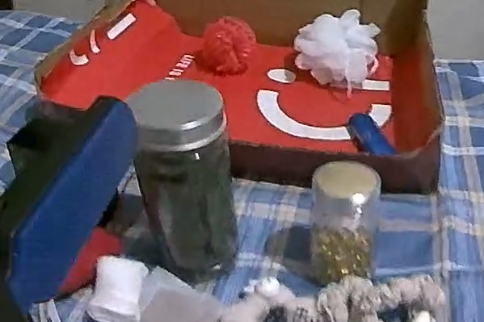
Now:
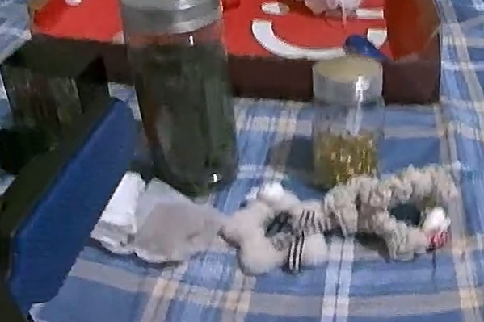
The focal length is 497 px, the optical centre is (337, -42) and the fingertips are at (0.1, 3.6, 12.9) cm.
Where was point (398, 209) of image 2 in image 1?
[386, 313]
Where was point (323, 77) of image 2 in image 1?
[322, 190]
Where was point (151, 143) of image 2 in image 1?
[152, 224]
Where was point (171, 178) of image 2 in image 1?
[173, 265]
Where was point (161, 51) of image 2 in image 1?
[164, 163]
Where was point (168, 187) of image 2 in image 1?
[170, 275]
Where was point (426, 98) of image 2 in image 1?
[424, 187]
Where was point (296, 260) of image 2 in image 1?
out of view
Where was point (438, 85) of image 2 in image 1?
[437, 174]
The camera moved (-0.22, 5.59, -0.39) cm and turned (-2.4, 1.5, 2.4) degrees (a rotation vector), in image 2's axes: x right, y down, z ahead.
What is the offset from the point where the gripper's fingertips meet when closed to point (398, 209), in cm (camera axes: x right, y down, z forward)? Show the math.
In image 1: (386, 313)
Lens distortion: too large to triangulate
Estimated depth ≈ 27.0 cm
Right of the camera ≈ 3.6 cm
Down from the camera ≈ 15.2 cm
From the fingertips = (right, down, depth) − fingertips = (3.6, 15.2, 27.0) − (0.1, 3.6, 12.9) = (3.5, 11.6, 14.1) cm
Is that point where the fingertips would close? no
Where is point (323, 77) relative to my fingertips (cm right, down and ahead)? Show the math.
In image 1: (322, 190)
Lens distortion: too large to triangulate
Estimated depth ≈ 27.1 cm
Right of the camera ≈ -0.8 cm
Down from the camera ≈ 6.7 cm
From the fingertips = (right, down, depth) − fingertips = (-0.8, 6.7, 27.1) − (0.1, 3.6, 12.9) = (-0.9, 3.1, 14.2) cm
Is that point where the fingertips would close? no
